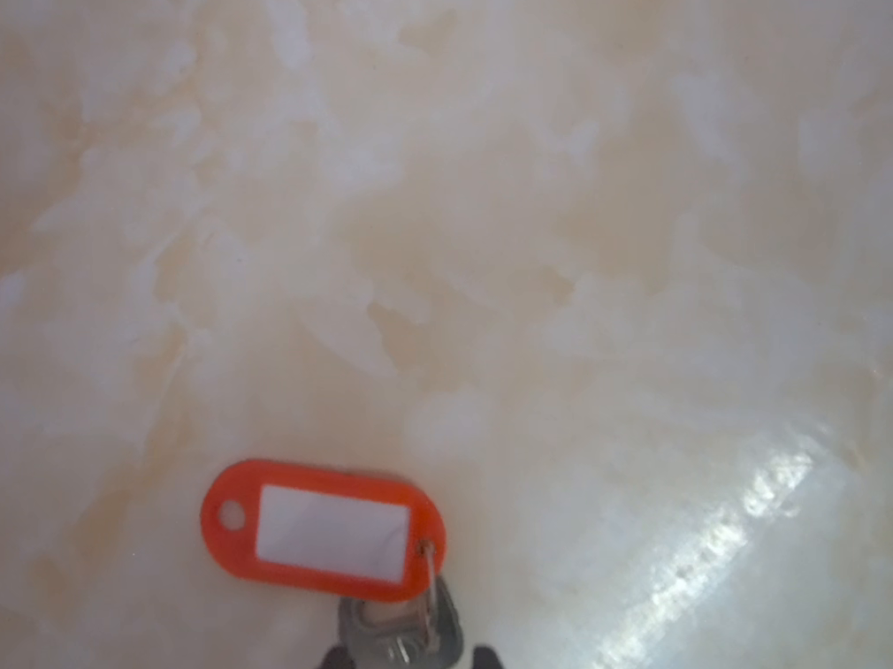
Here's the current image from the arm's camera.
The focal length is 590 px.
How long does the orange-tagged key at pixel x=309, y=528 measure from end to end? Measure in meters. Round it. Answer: About 0.05 meters.
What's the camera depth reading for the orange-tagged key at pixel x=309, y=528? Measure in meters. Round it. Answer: About 0.12 meters.
